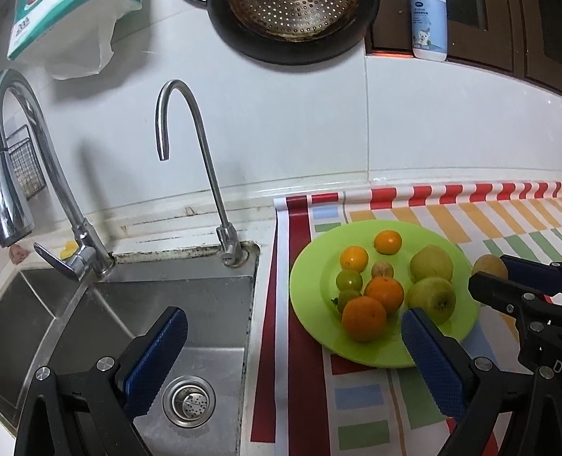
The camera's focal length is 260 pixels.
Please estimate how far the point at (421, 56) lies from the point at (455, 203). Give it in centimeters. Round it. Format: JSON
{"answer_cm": 27}

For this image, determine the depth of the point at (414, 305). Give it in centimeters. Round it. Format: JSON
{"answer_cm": 22}

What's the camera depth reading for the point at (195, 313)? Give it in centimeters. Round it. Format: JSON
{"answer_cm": 32}

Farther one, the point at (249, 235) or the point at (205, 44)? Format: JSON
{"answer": "point at (249, 235)"}

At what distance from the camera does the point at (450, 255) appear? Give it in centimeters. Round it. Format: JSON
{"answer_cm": 28}

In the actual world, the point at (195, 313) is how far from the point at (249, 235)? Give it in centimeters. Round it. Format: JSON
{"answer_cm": 15}

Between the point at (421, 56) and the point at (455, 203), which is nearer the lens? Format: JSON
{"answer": "point at (421, 56)"}

